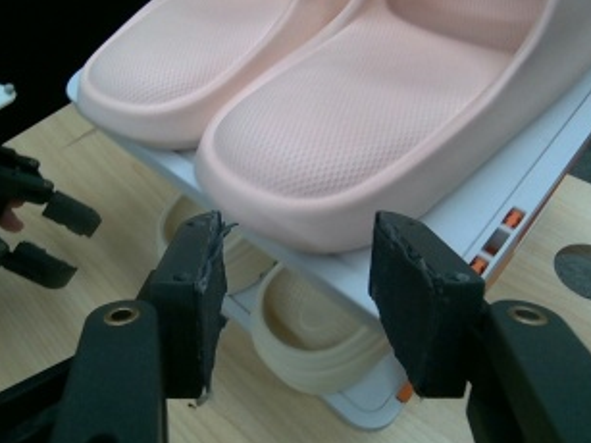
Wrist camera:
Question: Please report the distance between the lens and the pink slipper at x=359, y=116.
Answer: Its depth is about 0.160 m.

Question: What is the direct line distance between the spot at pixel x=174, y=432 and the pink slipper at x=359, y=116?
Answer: Straight line: 0.243 m.

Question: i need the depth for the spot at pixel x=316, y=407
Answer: About 0.284 m from the camera.

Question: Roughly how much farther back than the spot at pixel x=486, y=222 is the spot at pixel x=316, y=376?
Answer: Depth difference is 0.094 m.

